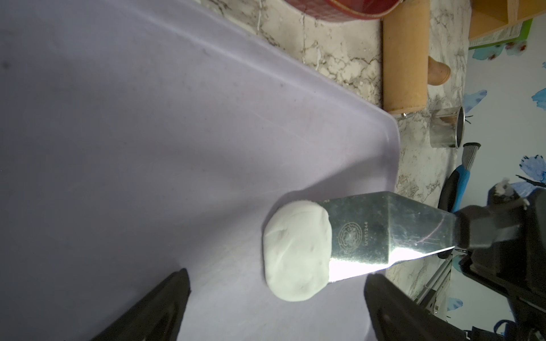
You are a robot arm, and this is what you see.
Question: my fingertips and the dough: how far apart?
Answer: 33 mm.

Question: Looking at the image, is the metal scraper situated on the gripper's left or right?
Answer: Right.

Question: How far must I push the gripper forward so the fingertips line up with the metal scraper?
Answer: 45 mm.

